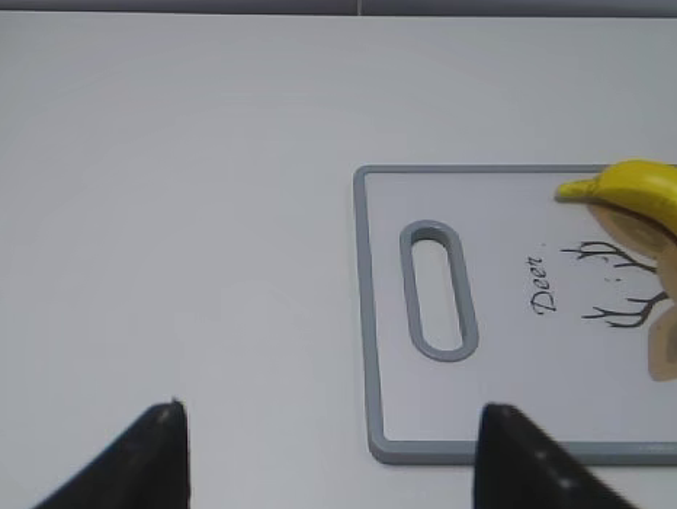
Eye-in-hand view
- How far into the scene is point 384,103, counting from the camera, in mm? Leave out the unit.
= 586
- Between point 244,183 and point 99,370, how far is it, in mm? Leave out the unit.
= 177
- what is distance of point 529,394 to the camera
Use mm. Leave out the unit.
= 399
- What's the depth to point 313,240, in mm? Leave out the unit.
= 481
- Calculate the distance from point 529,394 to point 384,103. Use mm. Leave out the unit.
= 283
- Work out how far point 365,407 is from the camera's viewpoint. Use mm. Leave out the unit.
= 393
